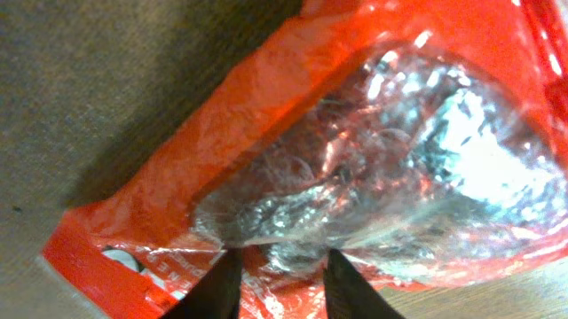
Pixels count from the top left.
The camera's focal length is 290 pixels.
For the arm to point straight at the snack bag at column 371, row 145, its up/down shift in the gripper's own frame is 45 millimetres up.
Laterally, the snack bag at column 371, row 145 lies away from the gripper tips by 22 millimetres to the right.
